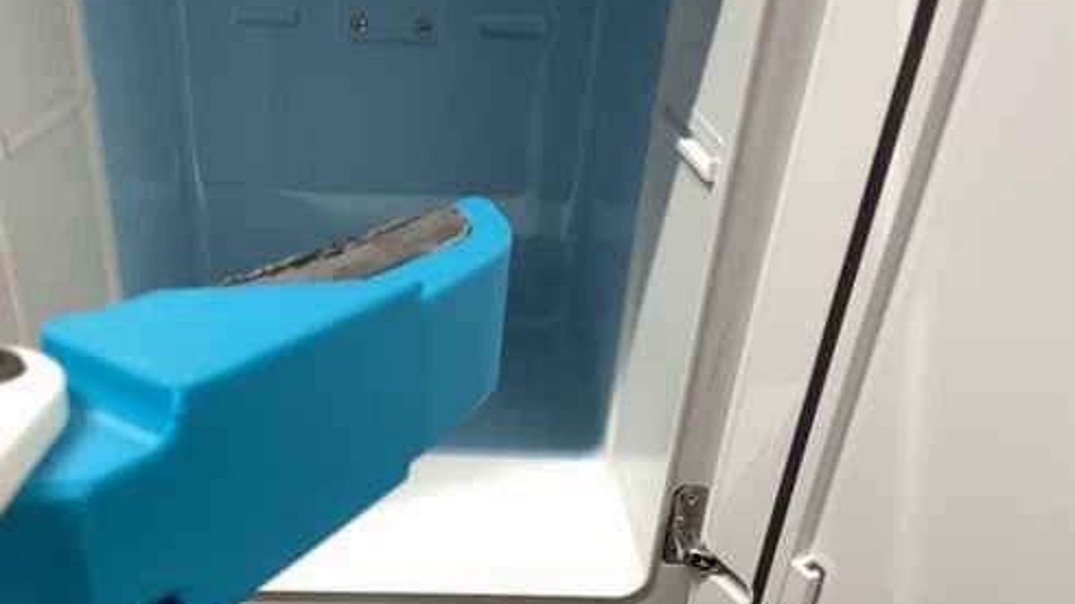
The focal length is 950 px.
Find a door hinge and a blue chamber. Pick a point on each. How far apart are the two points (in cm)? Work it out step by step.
Door hinge: pixel (686, 548), depth: about 32.6 cm
Blue chamber: pixel (355, 29), depth: about 44.2 cm
Gap across the image: about 25.0 cm
Depth gap = 44.2 - 32.6 = 11.6 cm
Straight-line distance = sqrt(gap across the image^2 + depth gap^2) = sqrt(25.0^2 + 11.6^2) = 27.6 cm
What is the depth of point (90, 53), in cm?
32.9
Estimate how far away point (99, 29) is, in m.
0.338
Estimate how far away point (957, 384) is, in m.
0.231
